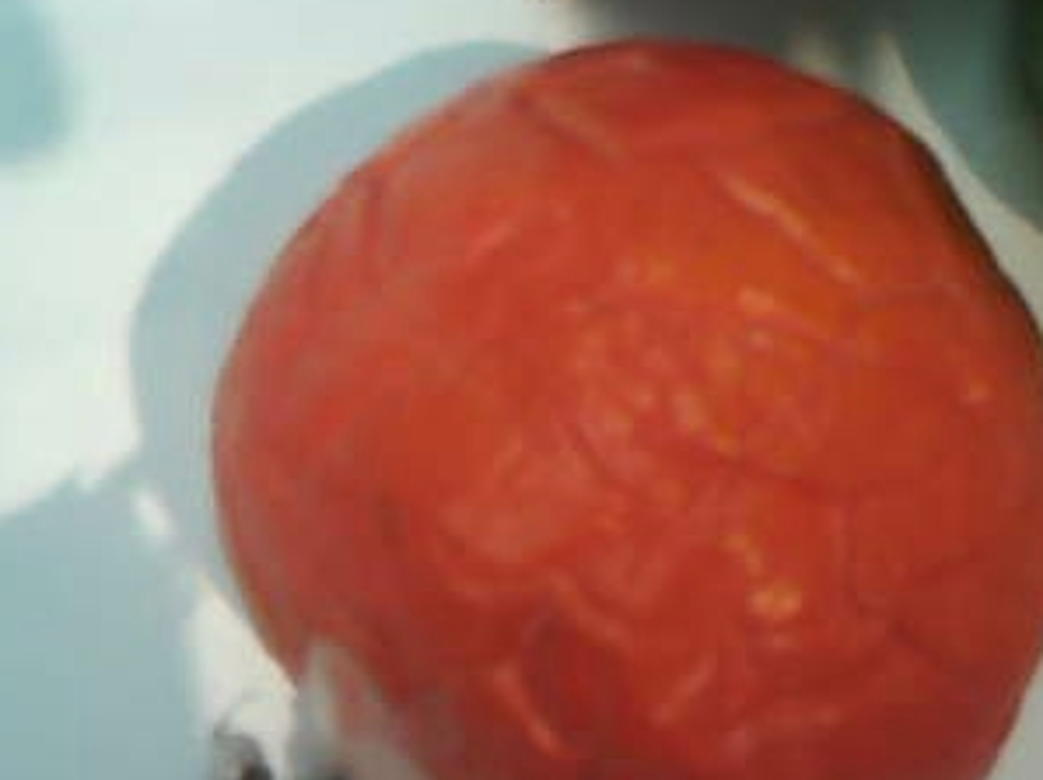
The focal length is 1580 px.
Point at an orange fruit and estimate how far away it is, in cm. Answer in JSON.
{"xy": [638, 428], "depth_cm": 11.0}
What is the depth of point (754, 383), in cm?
11.3
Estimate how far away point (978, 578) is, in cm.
11.5
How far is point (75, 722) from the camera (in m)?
0.165
